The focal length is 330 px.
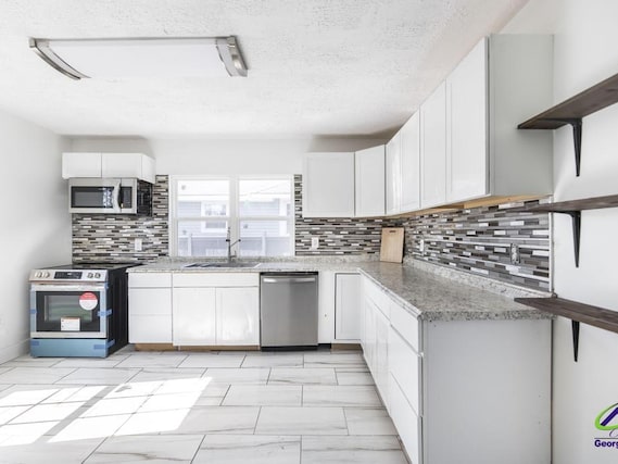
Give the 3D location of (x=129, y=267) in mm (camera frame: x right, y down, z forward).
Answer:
(-1950, 390, 3660)

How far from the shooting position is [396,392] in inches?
73.2

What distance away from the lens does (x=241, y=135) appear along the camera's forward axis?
12.4ft

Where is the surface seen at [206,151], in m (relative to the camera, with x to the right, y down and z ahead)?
(-1.22, -0.96, 3.99)

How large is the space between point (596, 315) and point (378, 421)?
1.50 meters

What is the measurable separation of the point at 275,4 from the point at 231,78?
871mm

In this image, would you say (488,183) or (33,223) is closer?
(488,183)

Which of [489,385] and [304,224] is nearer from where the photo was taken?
[489,385]

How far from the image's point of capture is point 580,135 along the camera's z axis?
1.33 metres

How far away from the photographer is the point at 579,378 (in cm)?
133

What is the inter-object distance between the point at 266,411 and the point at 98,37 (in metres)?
2.52

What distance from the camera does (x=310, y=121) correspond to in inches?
132

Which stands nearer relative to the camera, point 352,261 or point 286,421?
point 286,421

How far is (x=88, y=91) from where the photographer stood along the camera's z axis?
265cm

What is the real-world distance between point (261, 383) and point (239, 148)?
2.60 metres

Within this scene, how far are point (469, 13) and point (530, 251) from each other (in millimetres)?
1246

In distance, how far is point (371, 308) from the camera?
8.73 feet

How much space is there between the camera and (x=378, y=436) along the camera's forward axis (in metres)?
2.01

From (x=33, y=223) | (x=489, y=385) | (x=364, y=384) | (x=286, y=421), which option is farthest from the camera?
(x=33, y=223)

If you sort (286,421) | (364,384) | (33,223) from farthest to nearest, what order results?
(33,223) > (364,384) > (286,421)

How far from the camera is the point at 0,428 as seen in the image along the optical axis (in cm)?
213

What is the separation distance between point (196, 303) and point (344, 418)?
1.92m

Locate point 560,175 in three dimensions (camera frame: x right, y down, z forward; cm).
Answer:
(109, -24, 144)
